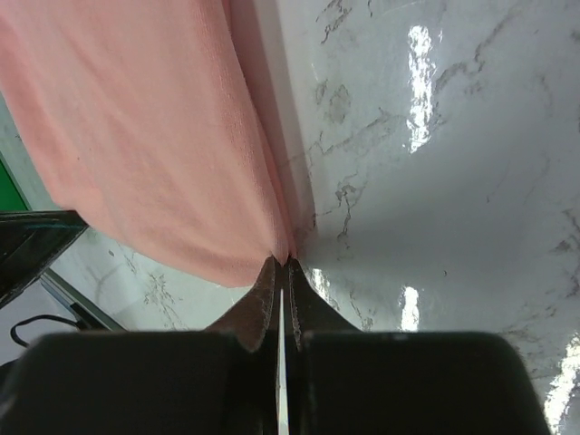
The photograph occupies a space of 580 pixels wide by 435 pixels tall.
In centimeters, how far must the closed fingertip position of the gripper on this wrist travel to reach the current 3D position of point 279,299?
4.5

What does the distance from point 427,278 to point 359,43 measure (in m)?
0.07

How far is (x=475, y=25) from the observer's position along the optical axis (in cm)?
7.7

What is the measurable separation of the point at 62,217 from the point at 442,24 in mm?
278

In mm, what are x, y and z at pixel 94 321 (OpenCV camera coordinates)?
(-281, 149, 509)

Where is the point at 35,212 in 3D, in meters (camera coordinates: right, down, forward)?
(-0.187, -0.004, 0.260)

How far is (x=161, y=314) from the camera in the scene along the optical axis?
30.8cm

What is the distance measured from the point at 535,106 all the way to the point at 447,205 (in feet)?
0.11

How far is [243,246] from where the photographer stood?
15.4 cm

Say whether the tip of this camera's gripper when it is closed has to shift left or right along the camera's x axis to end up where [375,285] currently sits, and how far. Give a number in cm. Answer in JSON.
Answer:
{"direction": "right", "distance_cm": 3.4}

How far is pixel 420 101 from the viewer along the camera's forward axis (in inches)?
3.60

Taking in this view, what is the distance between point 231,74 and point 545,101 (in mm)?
87

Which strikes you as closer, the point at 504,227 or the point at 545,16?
the point at 545,16

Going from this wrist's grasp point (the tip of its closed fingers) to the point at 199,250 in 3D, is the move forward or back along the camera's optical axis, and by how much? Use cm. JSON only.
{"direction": "forward", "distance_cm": 2.8}

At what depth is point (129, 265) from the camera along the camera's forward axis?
0.30 metres

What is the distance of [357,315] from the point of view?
0.14 meters

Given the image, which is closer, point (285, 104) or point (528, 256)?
point (528, 256)

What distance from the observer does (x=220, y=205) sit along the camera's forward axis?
0.15 m

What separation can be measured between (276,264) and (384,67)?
77 mm

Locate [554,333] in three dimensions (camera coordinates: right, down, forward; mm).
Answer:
(73, 32, 96)

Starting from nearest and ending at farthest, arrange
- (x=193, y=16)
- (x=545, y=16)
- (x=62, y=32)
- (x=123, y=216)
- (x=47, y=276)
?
(x=545, y=16)
(x=193, y=16)
(x=62, y=32)
(x=123, y=216)
(x=47, y=276)

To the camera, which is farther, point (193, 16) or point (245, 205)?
point (245, 205)

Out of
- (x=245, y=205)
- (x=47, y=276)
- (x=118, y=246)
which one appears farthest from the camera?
(x=47, y=276)

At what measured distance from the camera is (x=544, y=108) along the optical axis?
0.248ft

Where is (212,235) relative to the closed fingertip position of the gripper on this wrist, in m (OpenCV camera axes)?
(-0.033, -0.013, 0.014)

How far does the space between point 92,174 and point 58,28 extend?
79 millimetres

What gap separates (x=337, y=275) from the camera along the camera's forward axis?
14.2 centimetres
